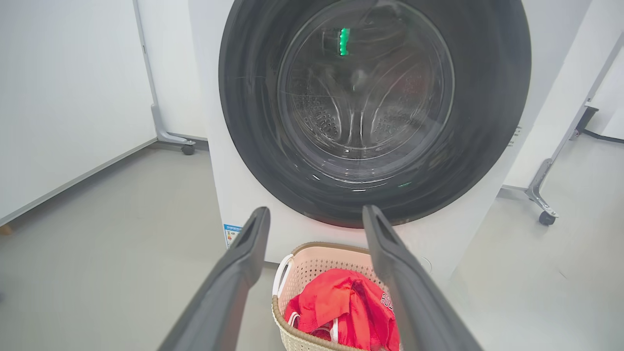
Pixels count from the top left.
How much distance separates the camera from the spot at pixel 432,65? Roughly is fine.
38 cm.
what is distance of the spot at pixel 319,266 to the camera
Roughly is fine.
52 cm.
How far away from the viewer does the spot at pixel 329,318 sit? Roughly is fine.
41 cm.
